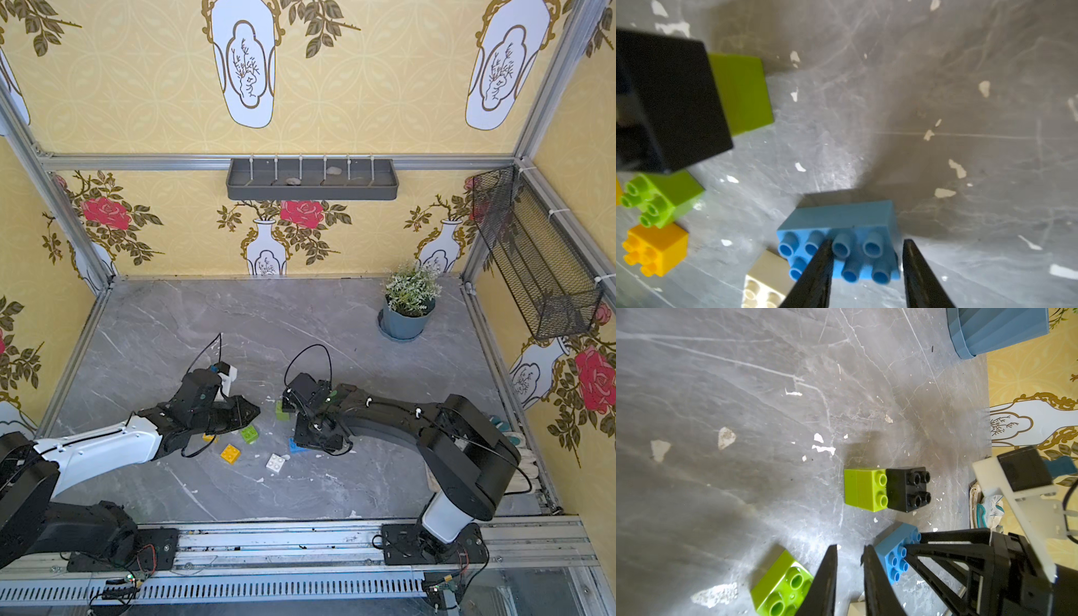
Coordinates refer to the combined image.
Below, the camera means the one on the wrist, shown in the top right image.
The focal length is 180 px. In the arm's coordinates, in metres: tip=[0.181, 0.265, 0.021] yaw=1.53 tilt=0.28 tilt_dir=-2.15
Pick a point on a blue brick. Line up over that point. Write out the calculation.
Blue brick: at (840, 230)
Going straight down, the gripper lands at: (865, 250)
Gap right in the picture ≈ -0.012 m
Gap up in the picture ≈ 0.013 m
Picture right, in the arm's axes = (cos(yaw), sin(yaw)) = (cos(1.53), sin(1.53)) = (0.041, 0.999)
Picture up, in the arm's axes = (-sin(yaw), cos(yaw)) = (-0.999, 0.041)
Move = gap right × picture right + gap up × picture up = -0.012 × (0.041, 0.999) + 0.013 × (-0.999, 0.041) = (-0.013, -0.011) m
New position = tip + move = (0.181, 0.265) + (-0.013, -0.011) = (0.168, 0.254) m
Length of the move = √((-0.013)² + (-0.011)²) = 0.017 m
Lined up before the move (within 0.02 m)? 0.017 < 0.02, so yes
